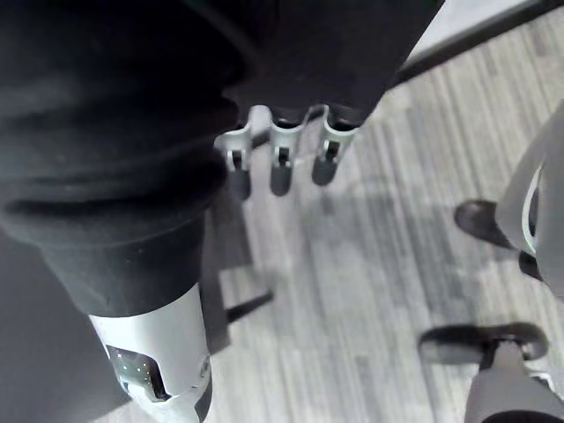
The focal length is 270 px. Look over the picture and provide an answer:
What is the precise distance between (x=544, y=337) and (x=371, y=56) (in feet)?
2.06

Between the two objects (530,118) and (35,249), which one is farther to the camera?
(530,118)

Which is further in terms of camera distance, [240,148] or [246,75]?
[240,148]

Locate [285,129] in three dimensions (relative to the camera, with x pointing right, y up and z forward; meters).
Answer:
(0.006, 0.043, 0.128)

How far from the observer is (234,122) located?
0.205ft

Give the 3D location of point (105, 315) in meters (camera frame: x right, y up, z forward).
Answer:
(-0.044, -0.025, 0.069)

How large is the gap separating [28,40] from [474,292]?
0.64 m

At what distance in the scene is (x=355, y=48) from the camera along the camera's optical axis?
0.198 ft

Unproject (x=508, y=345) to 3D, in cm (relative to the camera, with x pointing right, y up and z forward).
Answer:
(41.0, -22.0, 45.2)

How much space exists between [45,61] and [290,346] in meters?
0.74

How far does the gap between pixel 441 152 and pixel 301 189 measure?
0.31 metres

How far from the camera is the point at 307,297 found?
26.04 inches

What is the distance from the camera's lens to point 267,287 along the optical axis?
2.370 feet

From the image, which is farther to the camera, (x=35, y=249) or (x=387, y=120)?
(x=387, y=120)

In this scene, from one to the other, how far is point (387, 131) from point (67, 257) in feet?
2.07

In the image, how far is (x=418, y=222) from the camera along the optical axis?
544 millimetres

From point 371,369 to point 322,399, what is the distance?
15.2 centimetres

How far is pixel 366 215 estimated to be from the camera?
595 mm

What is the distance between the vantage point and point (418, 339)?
0.54 m

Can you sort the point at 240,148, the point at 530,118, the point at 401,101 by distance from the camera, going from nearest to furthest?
the point at 240,148, the point at 530,118, the point at 401,101

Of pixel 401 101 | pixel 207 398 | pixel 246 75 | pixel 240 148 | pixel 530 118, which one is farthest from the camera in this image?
pixel 401 101

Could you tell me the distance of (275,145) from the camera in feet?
0.48

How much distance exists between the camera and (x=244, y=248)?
0.76m
